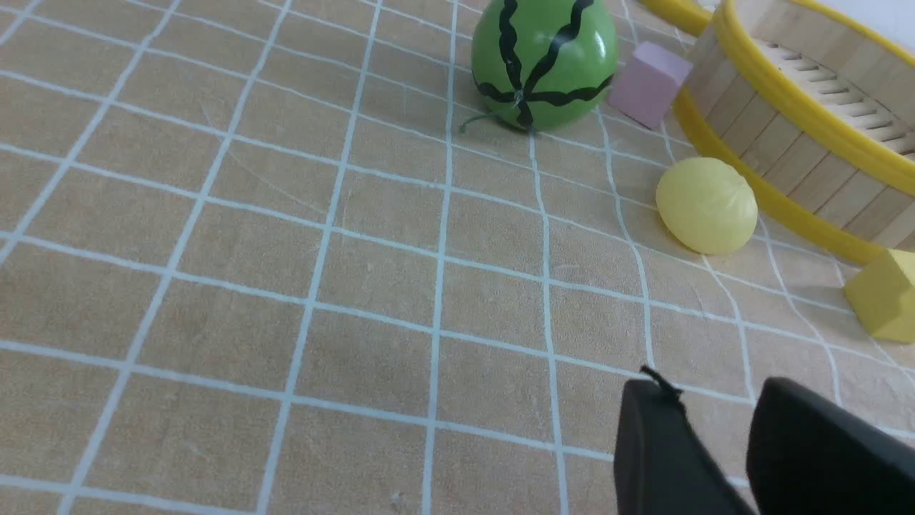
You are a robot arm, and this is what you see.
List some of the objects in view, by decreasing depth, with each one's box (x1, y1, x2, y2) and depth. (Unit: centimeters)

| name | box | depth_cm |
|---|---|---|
| pink block | [608, 41, 692, 129] | 39.7 |
| wooden basket | [675, 0, 915, 263] | 35.7 |
| yellow block | [845, 249, 915, 343] | 34.3 |
| yellow ball | [656, 157, 758, 254] | 32.8 |
| green watermelon ball | [472, 0, 618, 130] | 31.3 |

